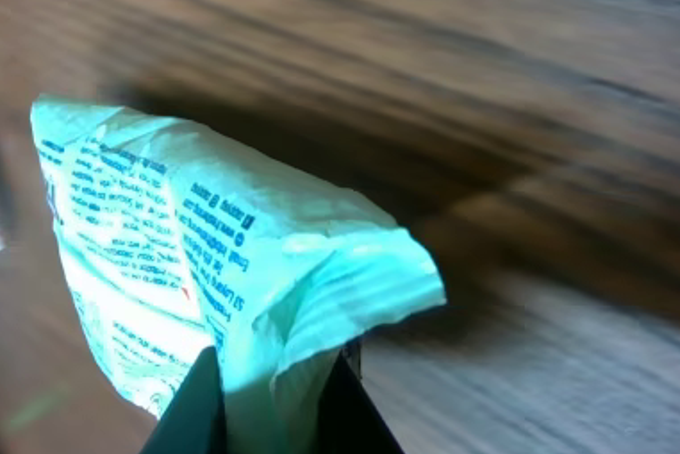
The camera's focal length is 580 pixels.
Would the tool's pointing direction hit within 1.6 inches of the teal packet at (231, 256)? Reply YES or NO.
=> YES
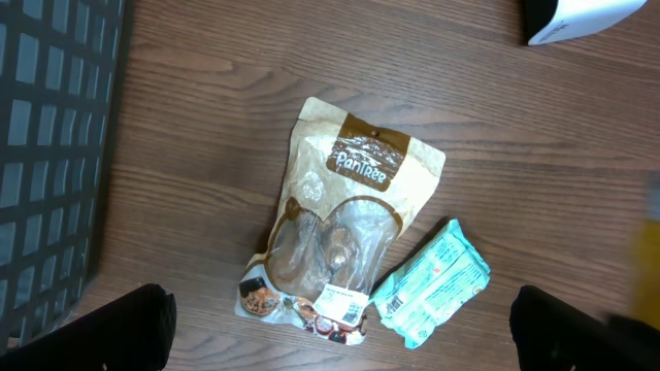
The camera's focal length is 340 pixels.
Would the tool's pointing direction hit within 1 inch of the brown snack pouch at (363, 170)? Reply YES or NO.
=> NO
